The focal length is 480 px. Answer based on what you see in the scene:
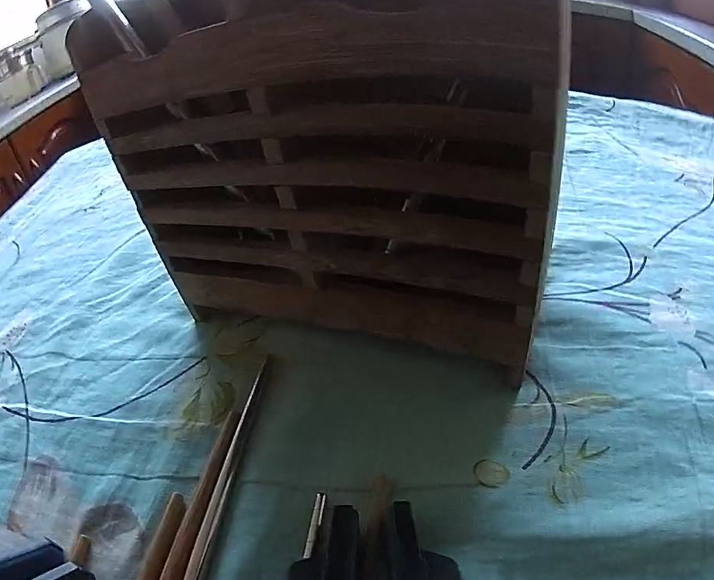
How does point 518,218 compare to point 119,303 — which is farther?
point 119,303

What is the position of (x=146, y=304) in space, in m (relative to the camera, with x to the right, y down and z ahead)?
(-0.100, 0.003, 0.212)

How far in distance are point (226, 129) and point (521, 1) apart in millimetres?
80

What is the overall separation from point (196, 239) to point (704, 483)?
18.0 centimetres

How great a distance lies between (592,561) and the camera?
9.3 centimetres

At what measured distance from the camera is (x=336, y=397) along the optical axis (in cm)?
15.0

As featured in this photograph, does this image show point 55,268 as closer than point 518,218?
No

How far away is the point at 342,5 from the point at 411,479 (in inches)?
4.69

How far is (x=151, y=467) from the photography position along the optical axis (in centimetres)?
13.7

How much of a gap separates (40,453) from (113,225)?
0.601ft

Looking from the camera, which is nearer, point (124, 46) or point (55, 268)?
point (124, 46)

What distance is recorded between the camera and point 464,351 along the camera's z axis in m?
0.142

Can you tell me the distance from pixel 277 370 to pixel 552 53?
0.129 meters

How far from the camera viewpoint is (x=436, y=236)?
0.394 feet

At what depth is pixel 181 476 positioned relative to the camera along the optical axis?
0.134 metres

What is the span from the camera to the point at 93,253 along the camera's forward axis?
0.880 feet

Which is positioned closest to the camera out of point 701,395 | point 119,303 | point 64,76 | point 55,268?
point 701,395

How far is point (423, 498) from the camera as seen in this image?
11.7cm

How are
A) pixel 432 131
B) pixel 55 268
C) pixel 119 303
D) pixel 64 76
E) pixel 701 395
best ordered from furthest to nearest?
pixel 64 76 → pixel 55 268 → pixel 119 303 → pixel 701 395 → pixel 432 131

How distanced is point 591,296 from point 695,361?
4.7 centimetres

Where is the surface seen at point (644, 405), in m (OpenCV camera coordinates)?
(0.089, 0.031, 0.124)

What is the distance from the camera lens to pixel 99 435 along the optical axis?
0.151m

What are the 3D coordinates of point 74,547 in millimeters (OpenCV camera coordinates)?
(-92, 76, 115)
